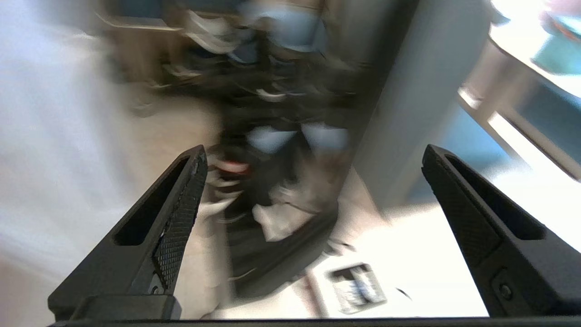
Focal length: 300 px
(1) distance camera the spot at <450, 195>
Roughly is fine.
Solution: 12 cm.
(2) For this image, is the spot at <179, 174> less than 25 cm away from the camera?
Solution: Yes.
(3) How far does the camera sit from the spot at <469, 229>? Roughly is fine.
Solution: 11 cm.
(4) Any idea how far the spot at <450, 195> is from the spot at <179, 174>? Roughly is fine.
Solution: 11 cm.
